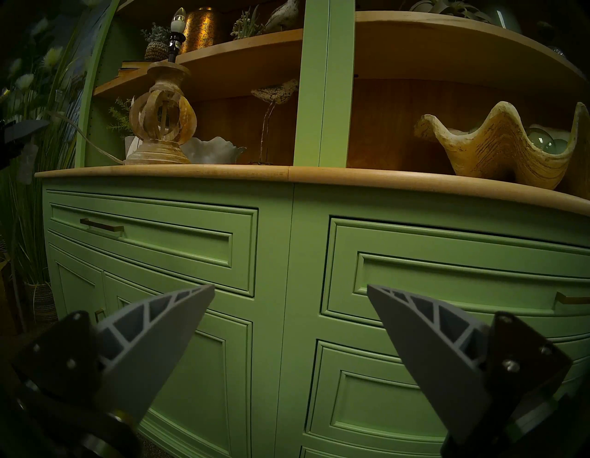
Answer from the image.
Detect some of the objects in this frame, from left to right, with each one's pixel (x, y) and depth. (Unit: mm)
small potted plant: [122, 125], 699 mm
book: [127, 67], 643 mm
green wooden cabinet: [140, 241], 421 mm
woven basket: [155, 51], 667 mm
small potted plant: [157, 38], 655 mm
wooden table lamp: [164, 120], 425 mm
gold metal vase: [205, 27], 608 mm
small potted plant: [246, 26], 576 mm
bird figurine: [274, 95], 553 mm
bird figurine: [283, 17], 547 mm
green wooden cabinet: [346, 390], 309 mm

